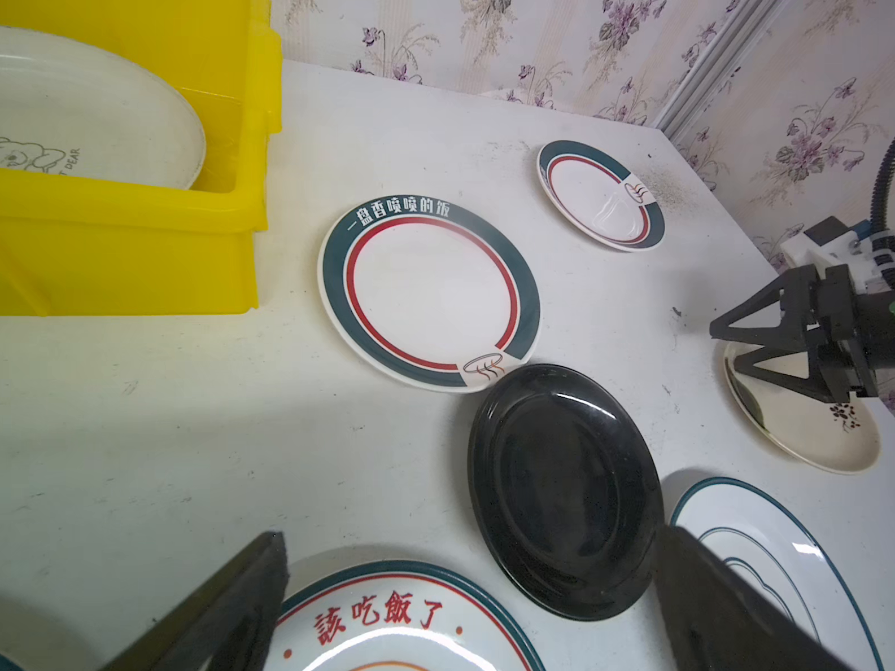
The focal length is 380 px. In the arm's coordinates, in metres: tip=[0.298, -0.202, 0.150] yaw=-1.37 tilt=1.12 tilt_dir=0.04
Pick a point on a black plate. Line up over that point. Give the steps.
Black plate: at (566, 492)
Where the gripper would land: (389, 593)
Gap right in the picture ≈ 0.117 m
Gap up in the picture ≈ 0.058 m
Picture right, in the arm's axes = (cos(yaw), sin(yaw)) = (cos(-1.37), sin(-1.37)) = (0.199, -0.980)
Picture up, in the arm's axes = (-sin(yaw), cos(yaw)) = (0.980, 0.199)
Move = gap right · picture right + gap up · picture up = 0.117 · (0.199, -0.980) + 0.058 · (0.980, 0.199) = (0.080, -0.103) m
Goal = tip + move = (0.298, -0.202) + (0.080, -0.103) = (0.378, -0.305) m
Distance to move = √(0.080² + (-0.103)²) = 0.130 m
Lined up before moving (within 0.02 m)? 0.130 ≥ 0.02, so no
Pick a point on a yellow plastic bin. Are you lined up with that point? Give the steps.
Yellow plastic bin: at (49, 245)
Where the gripper would land: (389, 593)
Gap right in the picture ≈ -0.176 m
Gap up in the picture ≈ 0.118 m
Picture right, in the arm's axes = (cos(yaw), sin(yaw)) = (cos(-1.37), sin(-1.37)) = (0.199, -0.980)
Picture up, in the arm's axes = (-sin(yaw), cos(yaw)) = (0.980, 0.199)
Move = gap right · picture right + gap up · picture up = -0.176 · (0.199, -0.980) + 0.118 · (0.980, 0.199) = (0.081, 0.196) m
Goal = tip + move = (0.298, -0.202) + (0.081, 0.196) = (0.379, -0.006) m
Distance to move = √(0.081² + 0.196²) = 0.212 m
Lined up (within 0.02 m)? 0.212 ≥ 0.02, so no
